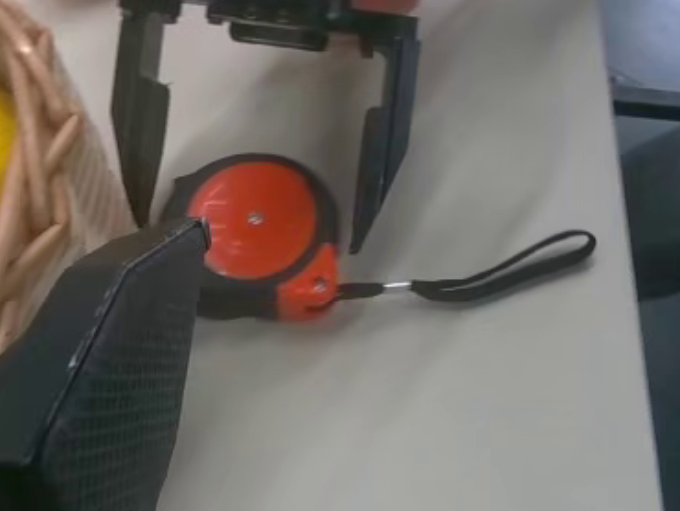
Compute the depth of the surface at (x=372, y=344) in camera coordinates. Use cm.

25.8 cm

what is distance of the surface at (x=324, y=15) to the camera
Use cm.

21.0 cm

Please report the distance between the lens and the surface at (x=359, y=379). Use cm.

25.3 cm

